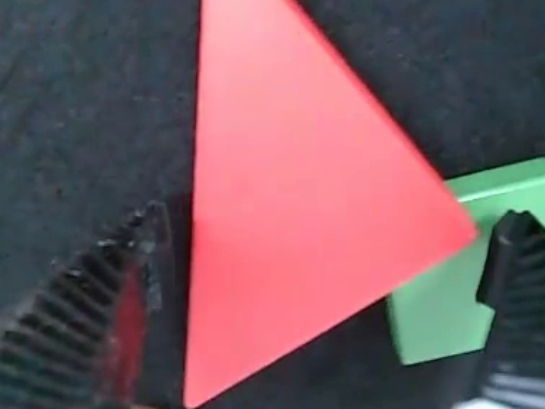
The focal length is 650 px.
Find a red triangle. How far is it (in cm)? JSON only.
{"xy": [289, 192], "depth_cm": 11.5}
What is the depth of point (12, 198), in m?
0.119
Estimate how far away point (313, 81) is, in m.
0.108
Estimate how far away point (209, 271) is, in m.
0.121
